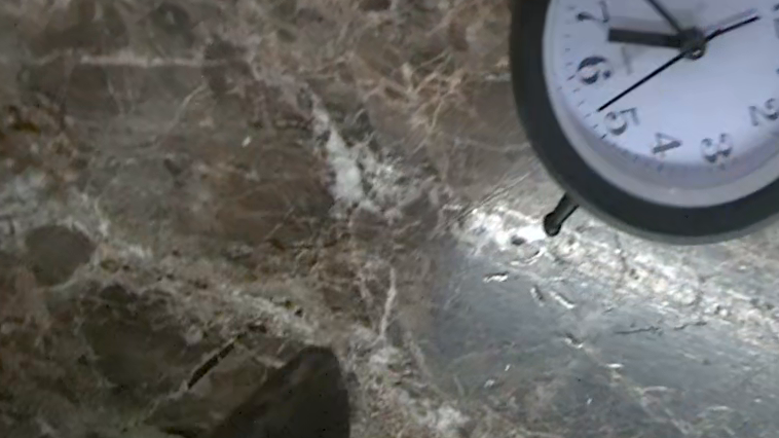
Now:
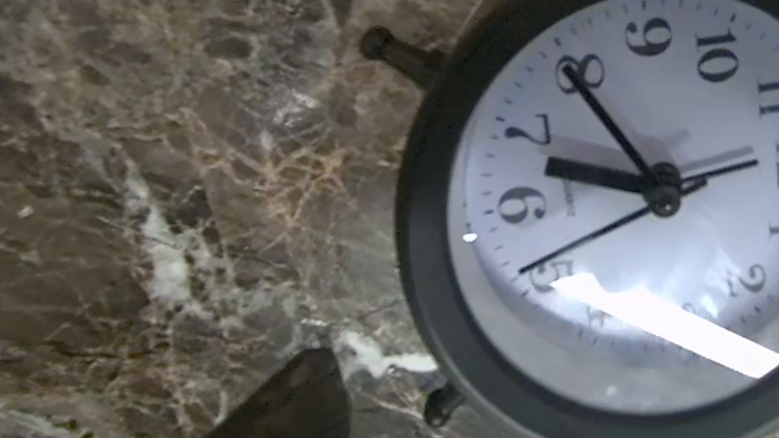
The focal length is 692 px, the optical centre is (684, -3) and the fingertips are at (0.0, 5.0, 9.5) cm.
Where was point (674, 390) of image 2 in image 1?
[720, 189]
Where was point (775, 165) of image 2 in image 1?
[774, 20]
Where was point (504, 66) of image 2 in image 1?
out of view
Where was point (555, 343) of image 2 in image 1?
[631, 167]
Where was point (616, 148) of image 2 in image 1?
[657, 18]
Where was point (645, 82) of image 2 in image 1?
out of view
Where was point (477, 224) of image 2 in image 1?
[564, 87]
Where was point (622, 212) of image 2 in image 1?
[665, 59]
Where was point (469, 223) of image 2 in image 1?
[559, 86]
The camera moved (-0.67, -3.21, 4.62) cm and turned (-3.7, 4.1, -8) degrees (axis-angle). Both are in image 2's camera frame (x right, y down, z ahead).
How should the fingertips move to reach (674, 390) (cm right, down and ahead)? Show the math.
Match in image 1: (720, 189)
Lens distortion: small
With the camera's turn undone = (720, 189) rotated by (3.7, -4.1, 8) degrees = (647, 141)
Shift in y = 141 - 390 = -249 px
Pixels from centre = 141 - (-3) = 144 px
Depth = (focal length * move down - pixels from centre * move ahead) / shift = (692 * (-3.21) - 144 * 4.62) / (-249) = (-2221.32 - 665.28) / (-249) = -2886.6 / (-249) = 11.6 cm
Right of the camera ~ -0.2 cm
Down from the camera ~ 6.2 cm
From the fingertips = (right, down, depth) - fingertips = (-0.2, 6.2, 11.6) - (0.0, 5.0, 9.5) = (-0.2, 1.2, 2.1) cm
Would the fingertips close on that exact spot? no
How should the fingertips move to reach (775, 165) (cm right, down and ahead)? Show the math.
Match in image 1: (774, 20)
Lens distortion: small
With the camera's turn undone = (774, 20) rotated by (3.7, -4.1, 8) degrees = (723, -16)
Shift in y = -16 - 165 = -181 px
Pixels from centre = -16 - (-3) = -13 px
Depth = (focal length * move down - pixels from centre * move ahead) / shift = (692 * (-3.21) - (-13) * 4.62) / (-181) = (-2221.32 - (-60.06)) / (-181) = -2161.26 / (-181) = 11.9 cm
Right of the camera ~ 1.6 cm
Down from the camera ~ 2.7 cm
From the fingertips = (right, down, depth) - fingertips = (1.6, 2.7, 11.9) - (0.0, 5.0, 9.5) = (1.6, -2.3, 2.4) cm
Would the fingertips close on that exact spot? no
